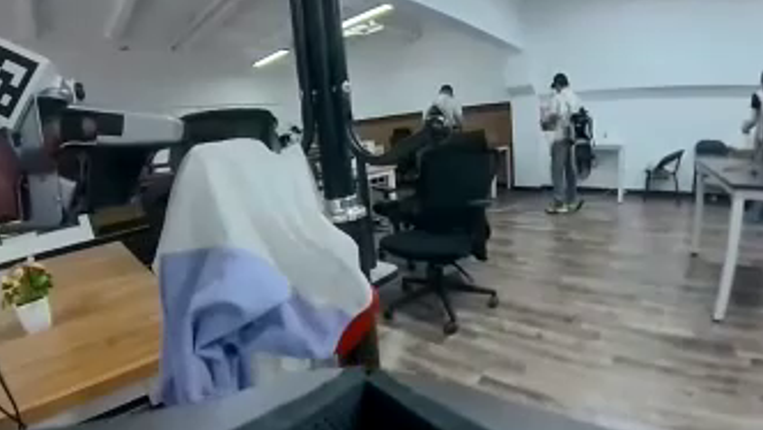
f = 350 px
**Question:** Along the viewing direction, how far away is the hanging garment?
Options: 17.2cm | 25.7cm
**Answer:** 25.7cm

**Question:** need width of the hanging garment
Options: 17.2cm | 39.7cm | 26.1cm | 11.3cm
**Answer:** 17.2cm

